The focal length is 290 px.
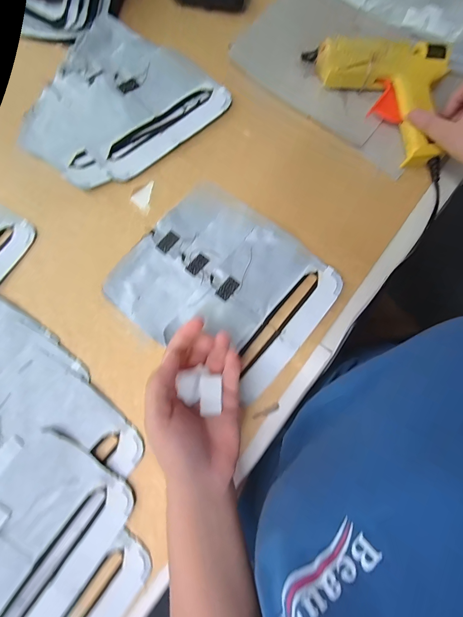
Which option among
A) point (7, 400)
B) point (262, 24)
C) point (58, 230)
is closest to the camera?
point (7, 400)

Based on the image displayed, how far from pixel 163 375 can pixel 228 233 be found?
197 mm

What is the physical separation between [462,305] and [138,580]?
72.4 centimetres

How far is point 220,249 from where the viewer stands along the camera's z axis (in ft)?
1.16

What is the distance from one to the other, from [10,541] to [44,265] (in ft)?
0.94

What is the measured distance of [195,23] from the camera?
43.0 cm

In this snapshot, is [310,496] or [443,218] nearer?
[310,496]

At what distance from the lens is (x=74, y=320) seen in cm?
33.9

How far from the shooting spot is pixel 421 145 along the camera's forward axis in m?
0.36

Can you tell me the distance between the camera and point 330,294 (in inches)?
13.50

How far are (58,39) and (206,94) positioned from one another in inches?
8.68

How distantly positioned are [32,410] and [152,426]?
0.574ft

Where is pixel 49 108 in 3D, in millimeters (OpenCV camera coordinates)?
(-240, -263, 384)

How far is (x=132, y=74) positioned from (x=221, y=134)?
0.14m

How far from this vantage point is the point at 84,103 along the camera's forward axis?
378 mm

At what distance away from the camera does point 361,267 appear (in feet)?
1.16

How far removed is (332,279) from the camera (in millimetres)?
346

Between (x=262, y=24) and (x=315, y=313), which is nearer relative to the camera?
(x=315, y=313)

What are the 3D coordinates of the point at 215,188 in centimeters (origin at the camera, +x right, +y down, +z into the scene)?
(-2.0, -15.3, 37.4)

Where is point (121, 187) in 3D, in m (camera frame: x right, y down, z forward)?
(-0.140, -0.154, 0.371)

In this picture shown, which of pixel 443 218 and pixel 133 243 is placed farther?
pixel 443 218

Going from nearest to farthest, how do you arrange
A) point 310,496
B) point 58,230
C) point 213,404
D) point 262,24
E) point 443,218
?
point 310,496, point 213,404, point 58,230, point 262,24, point 443,218

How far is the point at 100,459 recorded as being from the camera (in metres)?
0.30
